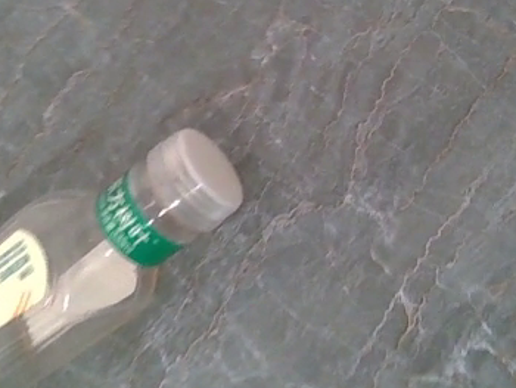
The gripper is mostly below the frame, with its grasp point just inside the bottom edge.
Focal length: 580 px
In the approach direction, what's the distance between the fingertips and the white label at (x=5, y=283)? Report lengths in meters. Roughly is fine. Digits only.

0.12

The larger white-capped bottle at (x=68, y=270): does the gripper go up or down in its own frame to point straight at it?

down

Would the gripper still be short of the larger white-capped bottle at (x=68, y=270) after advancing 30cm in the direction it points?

No

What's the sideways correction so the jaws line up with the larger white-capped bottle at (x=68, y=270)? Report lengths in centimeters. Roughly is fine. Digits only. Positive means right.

-8

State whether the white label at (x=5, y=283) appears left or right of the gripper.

left

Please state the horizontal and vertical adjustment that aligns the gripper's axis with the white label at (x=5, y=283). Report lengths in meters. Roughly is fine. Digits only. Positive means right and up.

(-0.11, -0.07)

